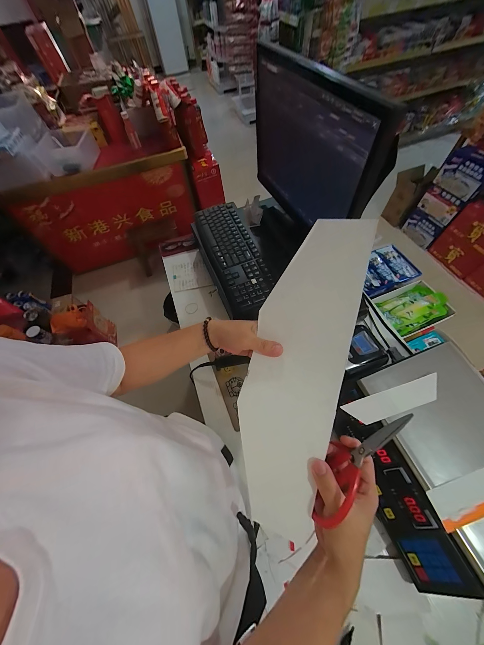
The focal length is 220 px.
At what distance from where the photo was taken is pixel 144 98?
1.360 meters

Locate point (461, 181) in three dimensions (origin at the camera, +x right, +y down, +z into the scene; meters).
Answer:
(1.438, -0.923, 1.438)

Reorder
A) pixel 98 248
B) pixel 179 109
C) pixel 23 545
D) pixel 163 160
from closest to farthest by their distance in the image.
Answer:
1. pixel 23 545
2. pixel 179 109
3. pixel 163 160
4. pixel 98 248

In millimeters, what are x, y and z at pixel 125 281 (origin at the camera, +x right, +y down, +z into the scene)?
(-1028, -365, 1936)

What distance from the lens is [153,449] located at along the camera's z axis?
0.234 metres

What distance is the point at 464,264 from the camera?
1.584m

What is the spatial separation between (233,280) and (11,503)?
534mm

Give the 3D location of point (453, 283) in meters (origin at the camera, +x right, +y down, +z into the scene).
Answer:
(1.213, -0.226, 1.259)

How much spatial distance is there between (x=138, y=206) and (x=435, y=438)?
198.5 cm

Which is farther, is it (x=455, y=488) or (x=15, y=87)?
(x=15, y=87)

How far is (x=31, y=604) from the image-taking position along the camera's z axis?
0.404 feet

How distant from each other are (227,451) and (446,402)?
1.460ft

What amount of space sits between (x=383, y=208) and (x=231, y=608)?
8.570 feet

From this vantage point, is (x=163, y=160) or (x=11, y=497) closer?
(x=11, y=497)

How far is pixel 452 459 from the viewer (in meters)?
0.392

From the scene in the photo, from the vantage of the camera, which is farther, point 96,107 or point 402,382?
point 96,107

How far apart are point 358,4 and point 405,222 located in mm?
1583

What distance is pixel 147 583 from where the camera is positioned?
0.524ft

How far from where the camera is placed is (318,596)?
0.758 feet

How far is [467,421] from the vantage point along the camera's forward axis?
41.2cm

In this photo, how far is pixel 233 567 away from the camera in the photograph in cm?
30.7

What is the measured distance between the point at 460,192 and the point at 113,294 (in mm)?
2707

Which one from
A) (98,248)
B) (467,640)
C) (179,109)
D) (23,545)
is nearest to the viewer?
(23,545)
